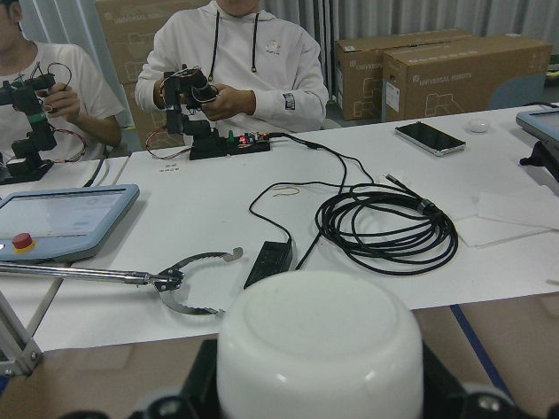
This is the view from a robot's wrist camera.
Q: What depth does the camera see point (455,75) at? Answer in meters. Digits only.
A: 2.42
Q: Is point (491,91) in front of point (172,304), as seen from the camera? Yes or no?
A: no
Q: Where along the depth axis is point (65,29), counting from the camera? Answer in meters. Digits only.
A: 2.82
